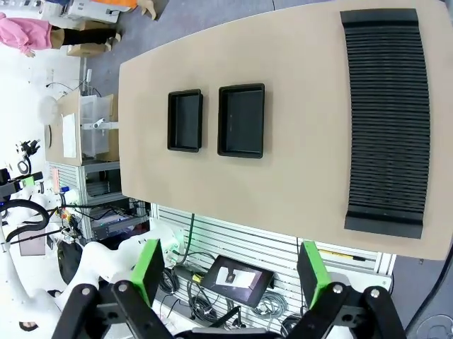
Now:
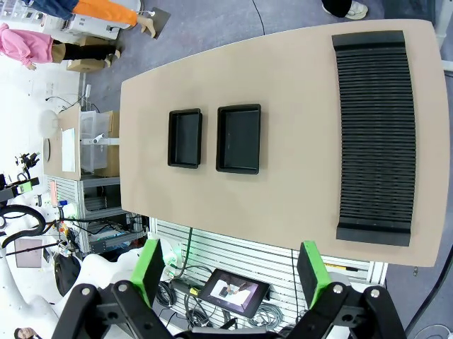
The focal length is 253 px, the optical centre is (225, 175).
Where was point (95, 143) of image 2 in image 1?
[96, 127]
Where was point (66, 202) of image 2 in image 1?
[68, 188]
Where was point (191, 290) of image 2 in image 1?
[194, 277]
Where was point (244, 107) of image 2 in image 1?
[247, 87]
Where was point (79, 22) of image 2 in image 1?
[78, 7]
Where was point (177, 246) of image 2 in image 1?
[179, 231]
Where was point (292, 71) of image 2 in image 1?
[298, 49]
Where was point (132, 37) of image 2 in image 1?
[132, 20]
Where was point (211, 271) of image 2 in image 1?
[214, 258]
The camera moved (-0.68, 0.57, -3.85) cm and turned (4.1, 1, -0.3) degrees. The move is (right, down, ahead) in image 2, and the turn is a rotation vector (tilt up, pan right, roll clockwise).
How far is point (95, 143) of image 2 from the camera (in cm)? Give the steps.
Match in image 1: (96, 127)
Lens distortion: too large to triangulate
Depth ≈ 185.5 cm
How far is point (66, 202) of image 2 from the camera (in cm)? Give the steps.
Match in image 1: (68, 188)
Lens distortion: too large to triangulate
Depth ≈ 186.1 cm
